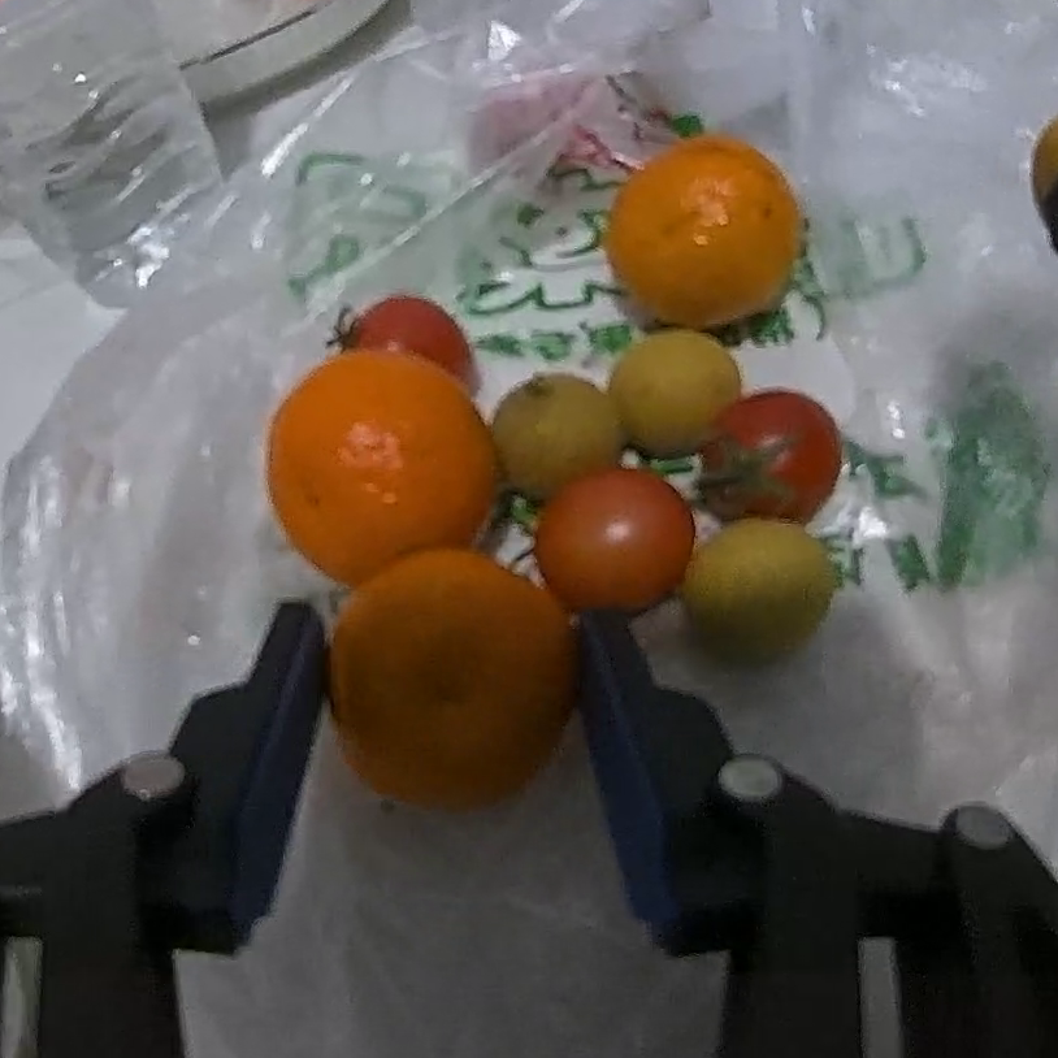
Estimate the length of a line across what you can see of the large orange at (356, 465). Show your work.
True size ≈ 4.1 cm
Edge pixels: (269, 495), (484, 422)
Size in pixels = √((484 - 269)² + (495 - 422)²) = 227 px
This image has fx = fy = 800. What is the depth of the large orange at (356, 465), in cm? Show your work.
Depth = focal length × true size / size in pixels = 800 × 4.1 / 227 = 14.4 cm
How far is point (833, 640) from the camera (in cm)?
12.9
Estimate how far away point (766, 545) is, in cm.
12.0
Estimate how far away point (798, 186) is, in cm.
18.2
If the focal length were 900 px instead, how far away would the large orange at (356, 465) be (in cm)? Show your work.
Depth = focal length × true size / size in pixels = 900 × 4.1 / 227 = 16.3 cm
